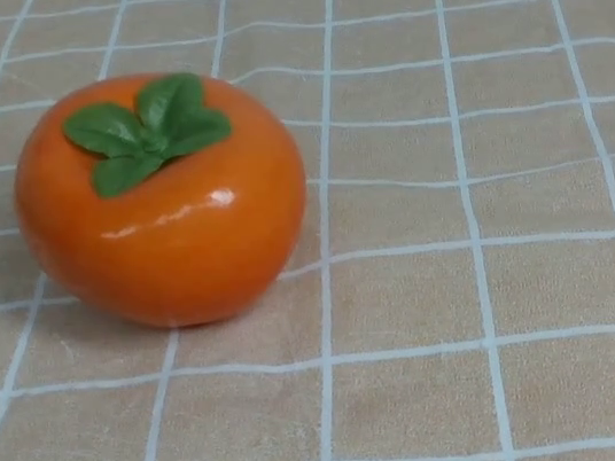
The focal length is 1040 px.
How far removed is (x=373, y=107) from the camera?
398mm

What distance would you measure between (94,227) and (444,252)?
0.357 feet

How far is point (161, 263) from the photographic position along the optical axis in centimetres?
28.6

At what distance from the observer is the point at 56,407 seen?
0.30 m

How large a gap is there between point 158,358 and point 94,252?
0.04 m

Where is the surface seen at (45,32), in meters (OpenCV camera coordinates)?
(-0.118, -0.089, 0.485)

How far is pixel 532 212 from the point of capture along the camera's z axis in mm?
335

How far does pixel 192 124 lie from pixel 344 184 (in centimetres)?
7.5

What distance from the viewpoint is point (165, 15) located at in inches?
18.94

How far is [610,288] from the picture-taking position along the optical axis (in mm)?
303

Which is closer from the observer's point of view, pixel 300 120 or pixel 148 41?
pixel 300 120

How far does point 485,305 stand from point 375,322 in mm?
33

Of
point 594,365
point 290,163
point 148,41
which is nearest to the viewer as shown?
point 594,365

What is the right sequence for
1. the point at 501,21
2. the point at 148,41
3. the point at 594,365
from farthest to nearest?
the point at 148,41, the point at 501,21, the point at 594,365

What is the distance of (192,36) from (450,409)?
0.24 metres

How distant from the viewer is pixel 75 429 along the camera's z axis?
0.30 metres

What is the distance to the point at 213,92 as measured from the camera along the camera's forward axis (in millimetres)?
318

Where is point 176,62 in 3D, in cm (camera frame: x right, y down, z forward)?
(-5.5, -7.1, 44.8)

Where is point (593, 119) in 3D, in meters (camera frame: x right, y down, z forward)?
(0.102, -0.039, 0.368)

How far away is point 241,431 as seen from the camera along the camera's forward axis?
0.934 ft

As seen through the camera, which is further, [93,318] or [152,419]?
[93,318]

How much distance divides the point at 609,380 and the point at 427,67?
176mm
